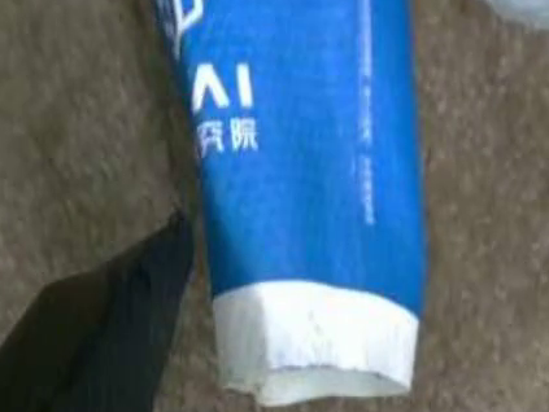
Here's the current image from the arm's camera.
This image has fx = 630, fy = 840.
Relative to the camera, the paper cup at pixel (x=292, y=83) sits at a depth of 6.0 inches.
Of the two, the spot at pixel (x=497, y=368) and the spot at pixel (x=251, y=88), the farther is the spot at pixel (x=497, y=368).
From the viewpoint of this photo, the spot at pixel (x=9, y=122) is 9.4 inches away.
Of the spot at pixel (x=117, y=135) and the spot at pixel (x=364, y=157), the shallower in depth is the spot at pixel (x=364, y=157).
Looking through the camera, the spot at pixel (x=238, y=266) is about 5.7 inches away.
